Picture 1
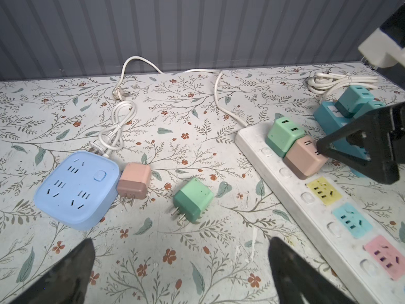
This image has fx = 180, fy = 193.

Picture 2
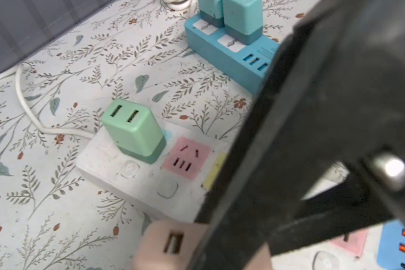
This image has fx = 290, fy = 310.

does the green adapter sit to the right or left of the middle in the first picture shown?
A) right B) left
A
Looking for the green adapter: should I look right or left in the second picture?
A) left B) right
A
